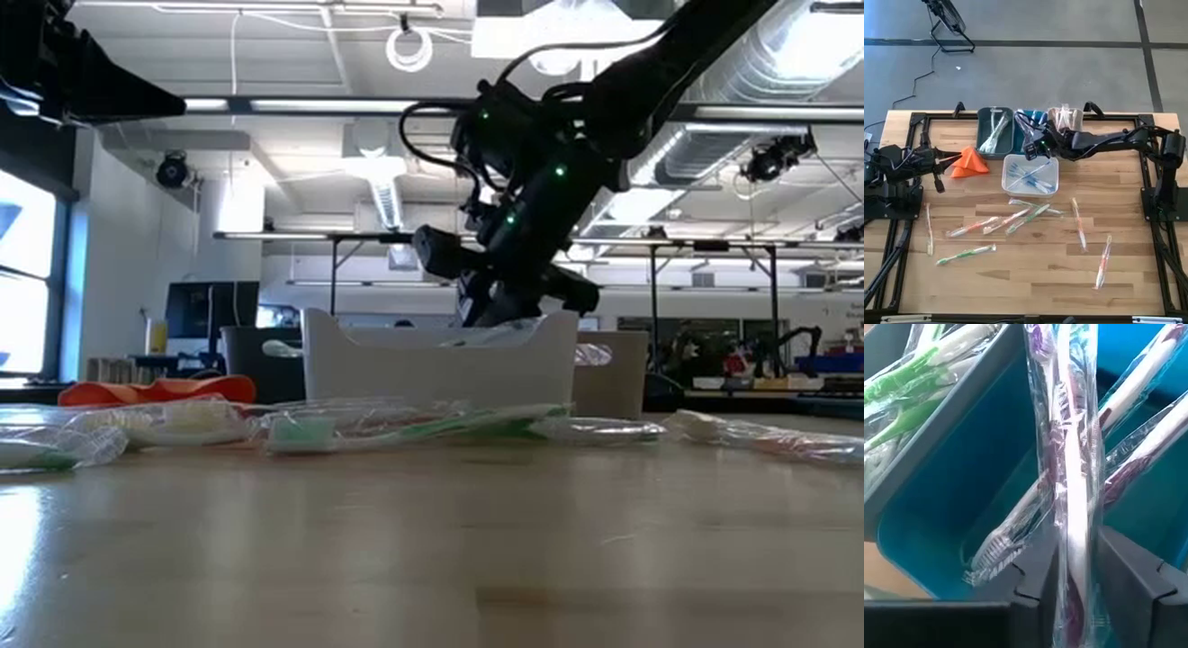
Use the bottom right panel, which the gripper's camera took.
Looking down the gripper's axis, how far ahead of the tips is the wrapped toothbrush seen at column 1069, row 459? 17 millimeters
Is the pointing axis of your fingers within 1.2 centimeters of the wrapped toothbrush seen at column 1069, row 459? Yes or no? No
